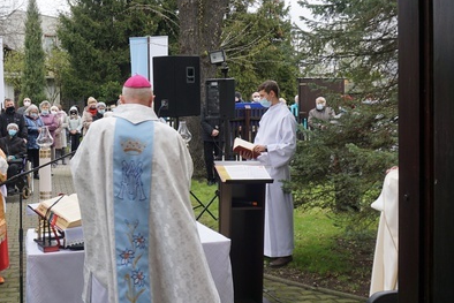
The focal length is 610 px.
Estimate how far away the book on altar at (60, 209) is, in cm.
445.3
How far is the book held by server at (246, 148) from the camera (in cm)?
735.2
